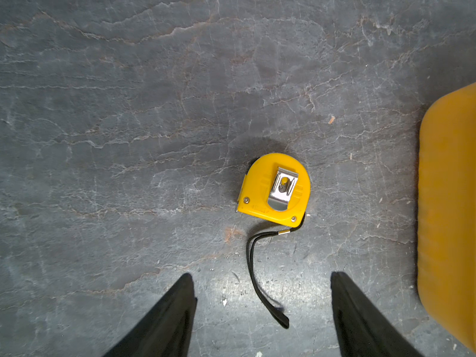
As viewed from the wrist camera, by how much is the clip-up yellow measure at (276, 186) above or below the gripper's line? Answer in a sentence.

I'd say 0.005 m up.

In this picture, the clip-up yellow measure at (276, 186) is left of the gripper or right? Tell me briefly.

Right!

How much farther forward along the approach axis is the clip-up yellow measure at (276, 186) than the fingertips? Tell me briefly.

Close to 0.079 m.

